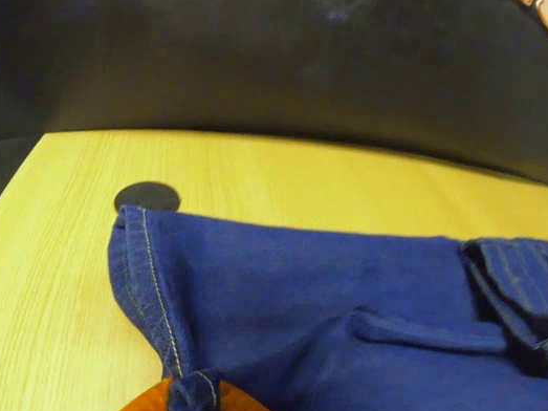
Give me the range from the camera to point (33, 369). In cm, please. 13.1 cm
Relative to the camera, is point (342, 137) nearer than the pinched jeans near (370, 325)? No
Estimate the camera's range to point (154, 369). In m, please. 0.152 m
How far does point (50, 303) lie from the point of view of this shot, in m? 0.171 m
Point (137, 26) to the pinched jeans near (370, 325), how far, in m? 0.323 m
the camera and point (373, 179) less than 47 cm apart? Yes
